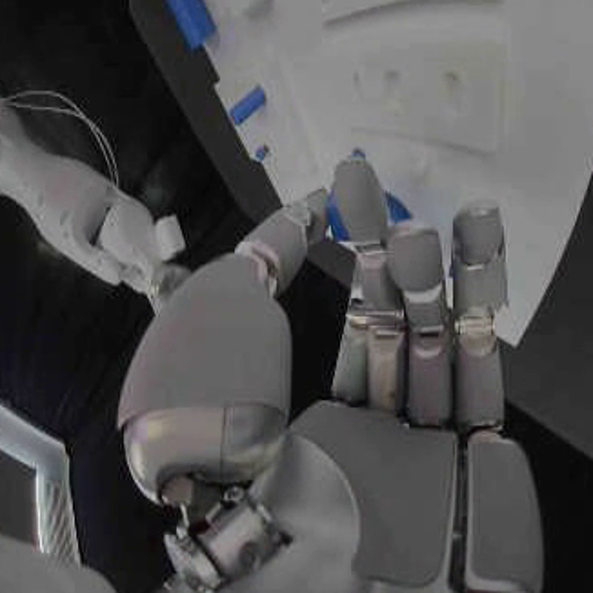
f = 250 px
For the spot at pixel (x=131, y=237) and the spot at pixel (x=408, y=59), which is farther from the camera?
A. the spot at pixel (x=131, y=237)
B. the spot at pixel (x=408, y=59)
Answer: A.
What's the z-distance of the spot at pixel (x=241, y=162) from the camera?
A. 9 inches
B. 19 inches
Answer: B.
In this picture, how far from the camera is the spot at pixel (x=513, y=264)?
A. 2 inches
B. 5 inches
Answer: B.
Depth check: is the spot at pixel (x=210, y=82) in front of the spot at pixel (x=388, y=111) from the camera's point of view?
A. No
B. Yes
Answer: A.
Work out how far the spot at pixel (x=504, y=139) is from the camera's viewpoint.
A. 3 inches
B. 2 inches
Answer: A.
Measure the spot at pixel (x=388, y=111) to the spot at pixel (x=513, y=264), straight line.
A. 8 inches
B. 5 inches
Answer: B.
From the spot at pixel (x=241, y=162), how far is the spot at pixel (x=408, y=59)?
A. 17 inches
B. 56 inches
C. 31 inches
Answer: A.
